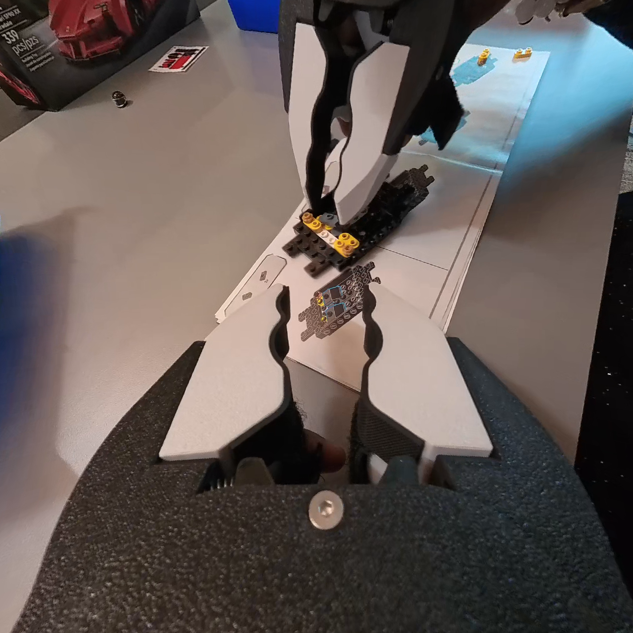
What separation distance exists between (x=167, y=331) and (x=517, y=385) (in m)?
0.20

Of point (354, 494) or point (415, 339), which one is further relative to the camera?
point (415, 339)

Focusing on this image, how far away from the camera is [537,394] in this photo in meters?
0.14

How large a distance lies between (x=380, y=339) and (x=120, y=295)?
0.634ft

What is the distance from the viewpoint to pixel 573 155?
0.21 meters

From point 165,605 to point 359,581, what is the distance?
0.089ft

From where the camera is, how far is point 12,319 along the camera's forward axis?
8.28 inches

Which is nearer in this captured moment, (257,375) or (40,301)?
(257,375)

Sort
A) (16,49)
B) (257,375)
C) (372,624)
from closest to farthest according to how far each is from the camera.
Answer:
(372,624)
(257,375)
(16,49)

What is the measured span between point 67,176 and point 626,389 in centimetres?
44.2

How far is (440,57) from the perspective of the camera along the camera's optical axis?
0.11 metres

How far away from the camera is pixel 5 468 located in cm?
16.4

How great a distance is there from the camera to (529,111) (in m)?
0.24

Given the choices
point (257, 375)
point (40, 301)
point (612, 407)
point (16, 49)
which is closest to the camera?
point (257, 375)

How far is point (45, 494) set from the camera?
0.510 ft

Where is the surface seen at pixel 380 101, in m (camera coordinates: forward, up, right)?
(0.132, 0.101, 0.030)

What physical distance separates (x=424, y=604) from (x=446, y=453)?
0.03 meters

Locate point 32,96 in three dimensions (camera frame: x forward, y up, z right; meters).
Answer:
(0.333, 0.248, -0.318)

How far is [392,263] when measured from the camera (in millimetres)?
188

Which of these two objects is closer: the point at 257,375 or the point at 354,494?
the point at 354,494

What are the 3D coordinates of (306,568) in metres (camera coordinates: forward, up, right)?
(0.045, -0.037, -0.001)

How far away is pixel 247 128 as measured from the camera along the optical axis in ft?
0.92

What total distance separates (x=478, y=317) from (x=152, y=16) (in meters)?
0.54
